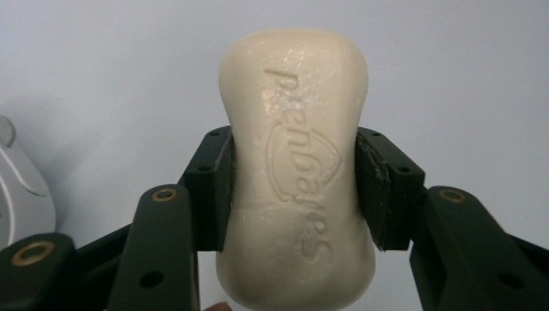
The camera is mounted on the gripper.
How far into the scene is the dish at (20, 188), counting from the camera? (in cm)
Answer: 14.3 centimetres.
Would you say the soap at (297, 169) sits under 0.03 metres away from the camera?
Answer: Nope.
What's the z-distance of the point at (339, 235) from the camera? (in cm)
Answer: 7.6 centimetres.
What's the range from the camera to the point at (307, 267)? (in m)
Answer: 0.074 metres.
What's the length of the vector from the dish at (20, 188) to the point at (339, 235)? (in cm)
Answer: 16.2 centimetres.
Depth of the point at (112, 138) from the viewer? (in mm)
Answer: 195 millimetres.
